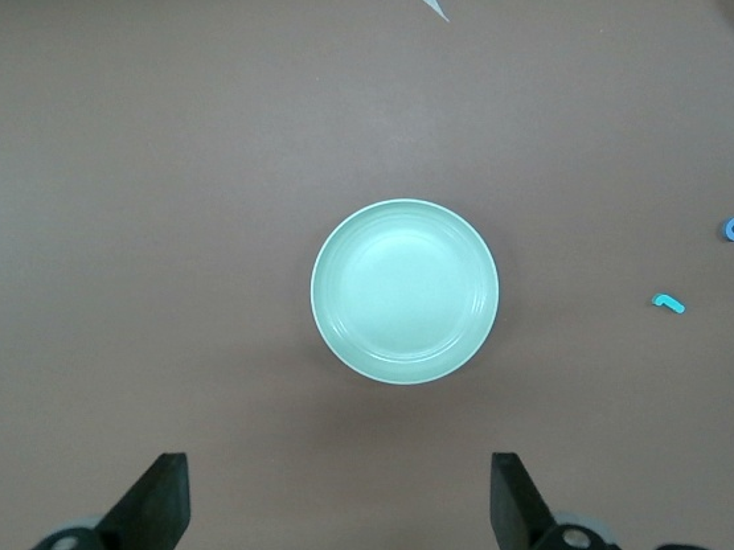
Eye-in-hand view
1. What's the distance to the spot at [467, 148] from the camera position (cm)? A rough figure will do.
55 centimeters
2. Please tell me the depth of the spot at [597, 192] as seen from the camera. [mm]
545 millimeters
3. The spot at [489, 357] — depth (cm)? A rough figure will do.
57 centimeters
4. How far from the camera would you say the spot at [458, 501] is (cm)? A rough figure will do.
59 centimeters
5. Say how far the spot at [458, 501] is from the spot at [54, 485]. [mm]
474 millimeters
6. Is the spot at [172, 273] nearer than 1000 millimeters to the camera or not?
Yep
